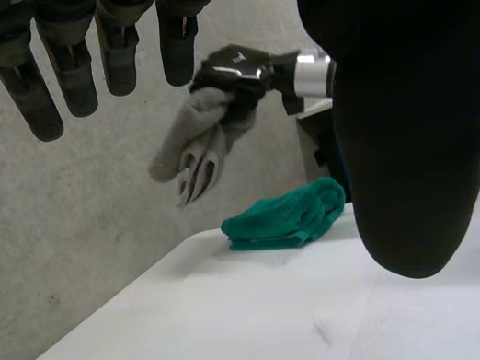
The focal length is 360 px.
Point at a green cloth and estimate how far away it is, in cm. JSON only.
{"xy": [285, 217], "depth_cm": 63.0}
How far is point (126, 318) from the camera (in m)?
0.659
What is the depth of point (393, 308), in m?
0.389
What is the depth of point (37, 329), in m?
0.670
